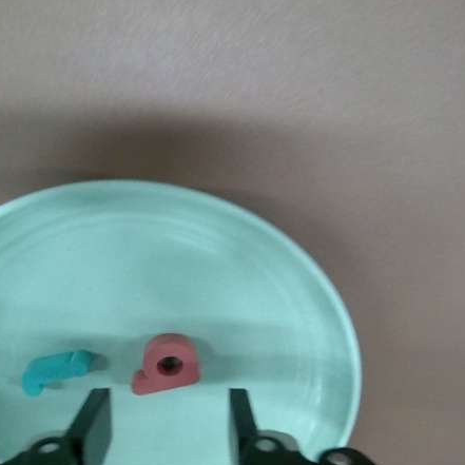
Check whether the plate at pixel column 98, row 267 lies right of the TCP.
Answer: No.
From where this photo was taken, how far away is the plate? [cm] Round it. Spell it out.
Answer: Seventeen centimetres.
